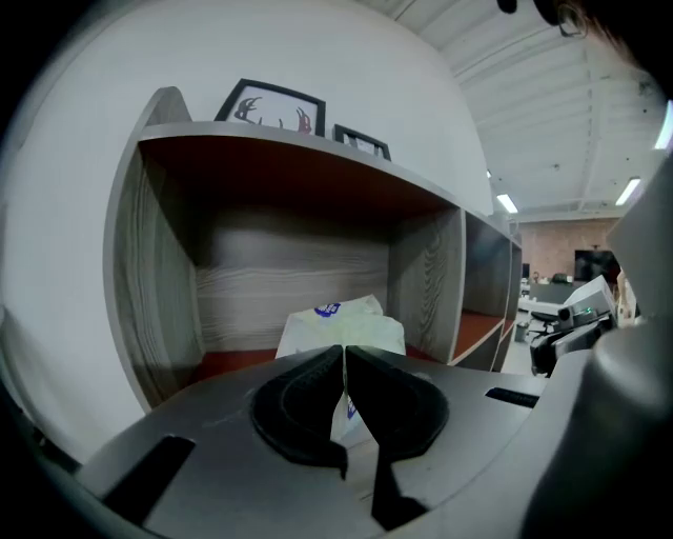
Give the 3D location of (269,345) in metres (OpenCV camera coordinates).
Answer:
(-0.101, 0.110, 0.203)

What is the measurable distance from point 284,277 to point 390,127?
0.380m

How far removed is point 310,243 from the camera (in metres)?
0.224

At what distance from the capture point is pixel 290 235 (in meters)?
0.212

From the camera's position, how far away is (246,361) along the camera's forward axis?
16.8 cm

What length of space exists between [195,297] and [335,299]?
0.637 feet

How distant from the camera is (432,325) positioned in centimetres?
19.8

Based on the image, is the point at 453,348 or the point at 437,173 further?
the point at 437,173

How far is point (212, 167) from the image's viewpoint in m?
0.092

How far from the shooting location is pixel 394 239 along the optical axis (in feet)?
0.892

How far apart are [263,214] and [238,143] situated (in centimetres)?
12.8

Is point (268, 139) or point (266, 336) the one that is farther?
point (266, 336)

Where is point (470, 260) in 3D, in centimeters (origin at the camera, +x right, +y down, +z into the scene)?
(38.0, -2.5, 38.8)

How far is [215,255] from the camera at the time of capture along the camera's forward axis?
0.172 m

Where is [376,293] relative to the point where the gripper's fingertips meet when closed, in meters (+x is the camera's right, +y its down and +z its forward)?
(0.057, -0.011, 0.165)

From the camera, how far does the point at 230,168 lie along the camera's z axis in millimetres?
98

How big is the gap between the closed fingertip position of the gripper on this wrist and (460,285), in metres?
0.152

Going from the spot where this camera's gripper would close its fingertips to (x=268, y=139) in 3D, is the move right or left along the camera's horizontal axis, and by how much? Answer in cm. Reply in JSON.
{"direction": "left", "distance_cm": 5.0}

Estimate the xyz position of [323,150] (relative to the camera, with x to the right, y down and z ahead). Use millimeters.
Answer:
(-11, -77, 88)

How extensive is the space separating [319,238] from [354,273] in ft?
0.261

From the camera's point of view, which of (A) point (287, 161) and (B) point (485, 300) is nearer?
(A) point (287, 161)

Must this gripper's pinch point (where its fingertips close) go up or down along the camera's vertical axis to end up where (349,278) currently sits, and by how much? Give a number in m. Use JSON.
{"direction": "up", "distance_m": 0.039}

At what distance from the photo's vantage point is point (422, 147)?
0.316 m

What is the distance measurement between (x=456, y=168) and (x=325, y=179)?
522mm

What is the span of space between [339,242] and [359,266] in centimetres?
5.2

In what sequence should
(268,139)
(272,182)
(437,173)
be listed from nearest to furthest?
(268,139) → (272,182) → (437,173)

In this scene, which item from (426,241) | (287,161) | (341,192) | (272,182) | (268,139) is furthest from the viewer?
(426,241)
